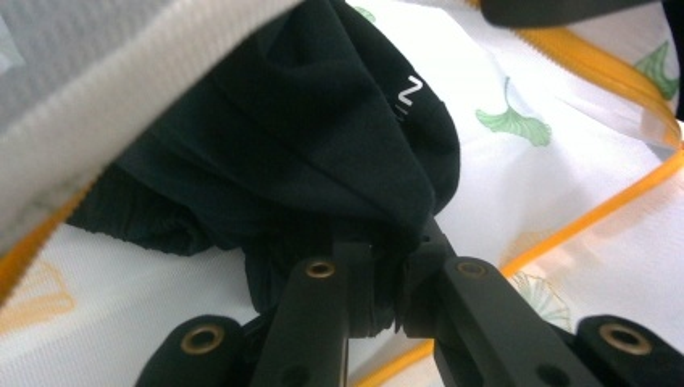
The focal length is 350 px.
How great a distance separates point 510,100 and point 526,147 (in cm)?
3.4

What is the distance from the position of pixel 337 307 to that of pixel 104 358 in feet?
0.29

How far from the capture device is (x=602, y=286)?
0.20m

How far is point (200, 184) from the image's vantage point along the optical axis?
97 millimetres

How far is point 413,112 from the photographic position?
146mm

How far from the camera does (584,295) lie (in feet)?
0.62

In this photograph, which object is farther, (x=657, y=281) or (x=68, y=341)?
(x=657, y=281)

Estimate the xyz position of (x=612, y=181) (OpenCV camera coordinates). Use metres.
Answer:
(0.187, -0.009, 0.241)

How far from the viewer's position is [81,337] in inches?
4.11

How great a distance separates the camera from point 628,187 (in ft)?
0.80

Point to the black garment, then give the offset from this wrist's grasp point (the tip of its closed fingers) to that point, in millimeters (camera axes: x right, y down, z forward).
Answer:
[307,137], offset (-18, -21, -26)

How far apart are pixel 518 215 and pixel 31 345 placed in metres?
0.21

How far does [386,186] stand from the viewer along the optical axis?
0.09 metres

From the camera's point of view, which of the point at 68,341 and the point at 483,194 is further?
the point at 483,194

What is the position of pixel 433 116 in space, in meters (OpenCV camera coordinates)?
(0.039, -0.033, 0.149)

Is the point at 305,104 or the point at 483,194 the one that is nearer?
the point at 305,104

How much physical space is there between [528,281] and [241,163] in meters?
0.16

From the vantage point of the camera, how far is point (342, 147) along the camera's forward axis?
86mm
